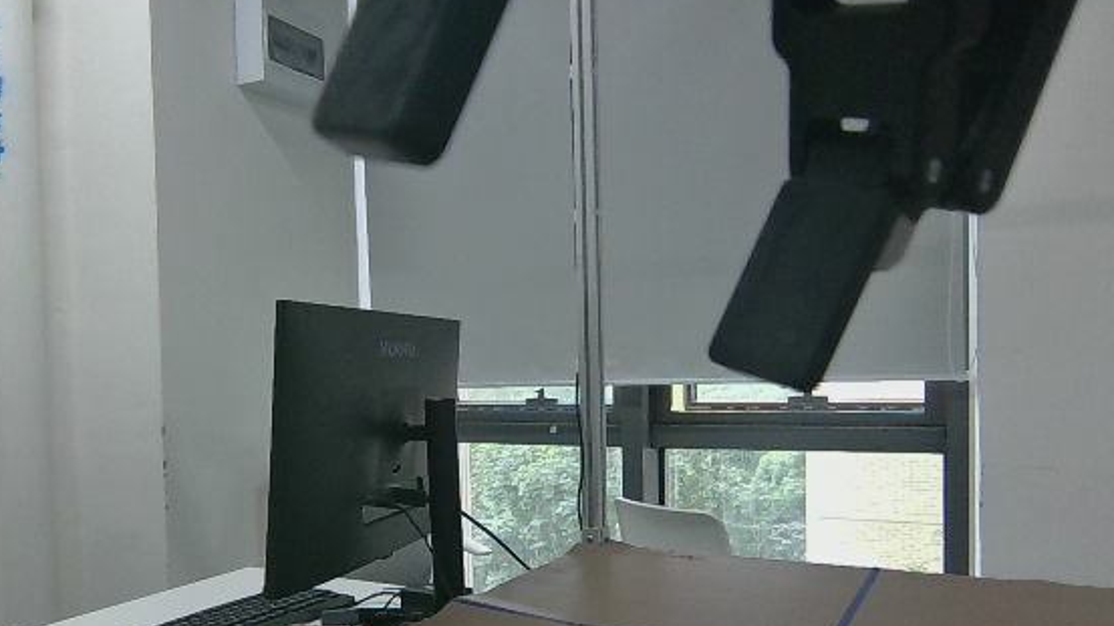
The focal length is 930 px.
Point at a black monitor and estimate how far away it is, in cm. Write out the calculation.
Pixel: (363, 486)
Endpoints: (365, 563), (376, 310)
Apparent span = √((376 − 365)² + (563 − 310)²) = 253 px
True span ≈ 31.4 cm
Depth = focal length × true span / apparent span = 930 × 31.4 / 253 = 115.4 cm
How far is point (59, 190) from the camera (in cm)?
235.5
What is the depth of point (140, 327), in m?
2.272
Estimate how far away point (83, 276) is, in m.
2.340
